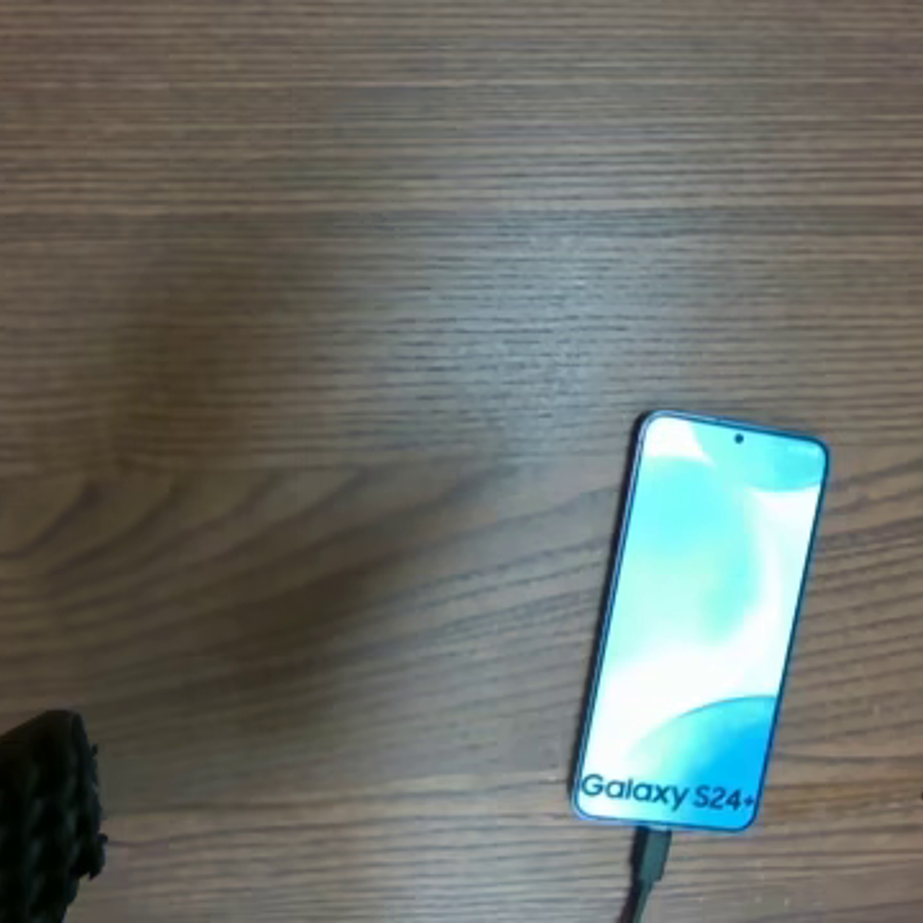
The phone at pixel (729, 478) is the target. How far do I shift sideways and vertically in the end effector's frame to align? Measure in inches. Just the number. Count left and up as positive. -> -3.4, -2.7
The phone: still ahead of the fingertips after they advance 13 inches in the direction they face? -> no
